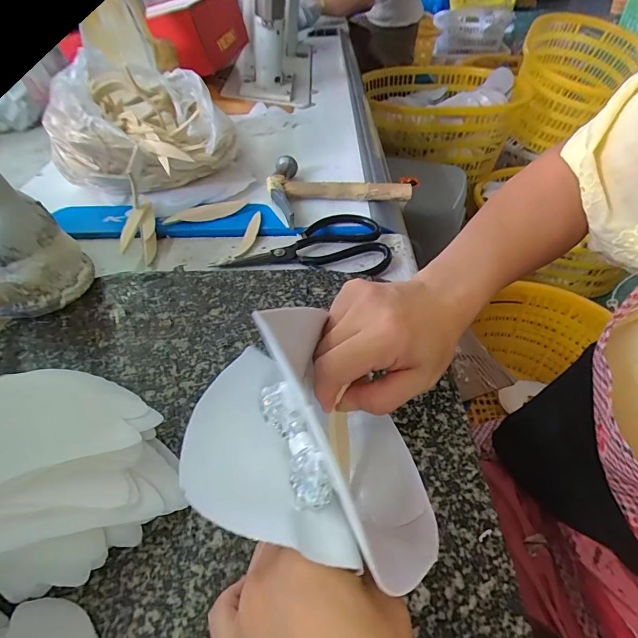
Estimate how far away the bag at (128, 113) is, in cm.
54.2
